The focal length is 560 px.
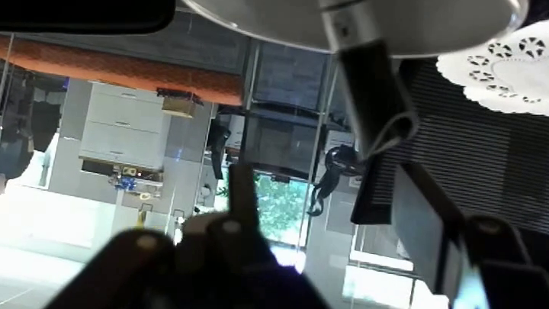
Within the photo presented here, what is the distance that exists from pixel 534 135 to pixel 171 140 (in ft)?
14.27

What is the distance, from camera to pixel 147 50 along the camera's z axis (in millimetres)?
3871

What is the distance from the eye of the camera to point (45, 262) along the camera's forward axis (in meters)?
5.25

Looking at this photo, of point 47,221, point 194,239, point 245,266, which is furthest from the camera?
point 47,221

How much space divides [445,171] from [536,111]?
0.63 metres

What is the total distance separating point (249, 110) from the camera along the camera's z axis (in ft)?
13.40

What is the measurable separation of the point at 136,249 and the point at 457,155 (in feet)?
3.13

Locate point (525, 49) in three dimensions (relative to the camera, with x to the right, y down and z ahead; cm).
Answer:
(12.3, -5.2, 28.7)

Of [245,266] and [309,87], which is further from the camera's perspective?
[309,87]

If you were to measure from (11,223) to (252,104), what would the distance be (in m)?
2.73

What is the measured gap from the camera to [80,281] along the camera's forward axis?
103mm

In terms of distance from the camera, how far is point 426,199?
14.6 cm

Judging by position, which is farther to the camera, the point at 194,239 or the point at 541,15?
the point at 541,15

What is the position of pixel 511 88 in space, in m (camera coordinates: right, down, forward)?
(0.130, -0.037, 0.324)

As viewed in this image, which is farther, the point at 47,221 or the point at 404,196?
the point at 47,221

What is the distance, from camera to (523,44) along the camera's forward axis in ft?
0.93

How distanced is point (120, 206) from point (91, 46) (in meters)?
2.20

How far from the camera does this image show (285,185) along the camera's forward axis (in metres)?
4.64

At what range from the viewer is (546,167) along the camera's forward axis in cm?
101.9

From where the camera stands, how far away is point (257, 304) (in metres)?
0.09

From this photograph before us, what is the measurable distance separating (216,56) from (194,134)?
4.395ft

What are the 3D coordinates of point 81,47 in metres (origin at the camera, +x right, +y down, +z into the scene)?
(-1.341, -0.741, 3.755)

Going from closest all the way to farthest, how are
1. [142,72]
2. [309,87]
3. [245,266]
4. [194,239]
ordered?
[245,266], [194,239], [142,72], [309,87]
